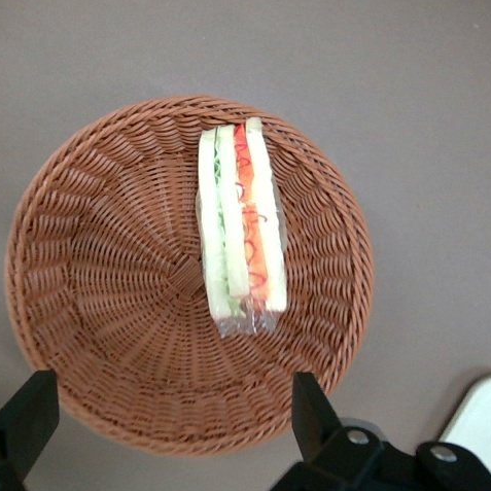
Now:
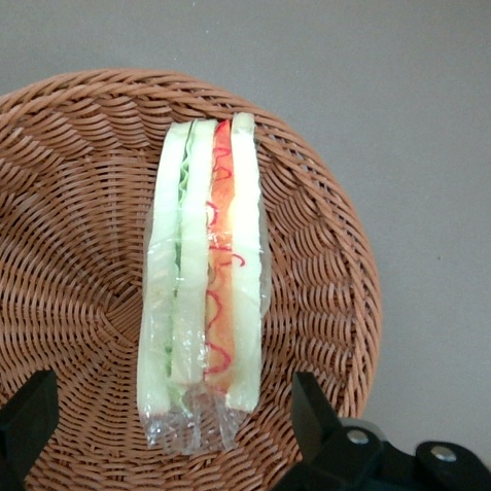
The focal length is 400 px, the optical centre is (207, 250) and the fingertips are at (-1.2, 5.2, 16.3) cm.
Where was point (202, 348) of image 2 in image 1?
[247, 274]
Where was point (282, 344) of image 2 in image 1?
[302, 286]
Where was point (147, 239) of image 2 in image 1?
[198, 213]
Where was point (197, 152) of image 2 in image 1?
[223, 150]
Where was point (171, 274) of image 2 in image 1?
[219, 232]
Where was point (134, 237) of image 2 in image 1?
[182, 218]
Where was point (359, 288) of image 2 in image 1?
[353, 233]
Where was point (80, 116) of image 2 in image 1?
[135, 135]
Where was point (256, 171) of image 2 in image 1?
[267, 157]
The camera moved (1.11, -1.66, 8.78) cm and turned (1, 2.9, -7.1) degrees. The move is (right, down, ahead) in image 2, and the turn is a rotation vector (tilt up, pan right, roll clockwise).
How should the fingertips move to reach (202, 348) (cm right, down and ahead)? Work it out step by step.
Same point in image 1: (247, 274)
Lens distortion: small
With the camera's turn undone = (247, 274) rotated by (-1, -2.9, 7.1) degrees = (223, 284)
Shift in y = 284 - 348 = -64 px
Pixels from centre = 284 - 250 = 34 px
Depth = (focal length * move down - pixels from centre * move ahead) / shift = (400 * (-1.66) - 34 * 8.78) / (-64) = (-664 - 298.52) / (-64) = -962.52 / (-64) = 15.0 cm
Right of the camera = (x - centre x) * depth / focal length = (202 - 207) * 15.0 / 400 = -0.2 cm
Down from the camera = (y - centre y) * depth / focal length = (348 - 250) * 15.0 / 400 = 3.7 cm
Offset = (right, down, depth) - fingertips = (-0.2, 3.7, 15.0) - (-1.2, 5.2, 16.3) = (1.0, -1.5, -1.3) cm
Would the fingertips close on that exact spot? maybe
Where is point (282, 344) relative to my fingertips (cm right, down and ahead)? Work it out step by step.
Same point in image 1: (302, 286)
Lens distortion: small
With the camera's turn undone = (302, 286) rotated by (-1, -2.9, 7.1) degrees = (276, 303)
Shift in y = 303 - 344 = -41 px
Pixels from centre = 303 - 250 = 53 px
Depth = (focal length * move down - pixels from centre * move ahead) / shift = (400 * (-1.66) - 53 * 8.78) / (-41) = (-664 - 465.34) / (-41) = -1129.34 / (-41) = 27.5 cm
Right of the camera = (x - centre x) * depth / focal length = (282 - 207) * 27.5 / 400 = 5.2 cm
Down from the camera = (y - centre y) * depth / focal length = (344 - 250) * 27.5 / 400 = 6.5 cm
Offset = (right, down, depth) - fingertips = (5.2, 6.5, 27.5) - (-1.2, 5.2, 16.3) = (6.4, 1.3, 11.2) cm
Would the fingertips close on that exact spot? no
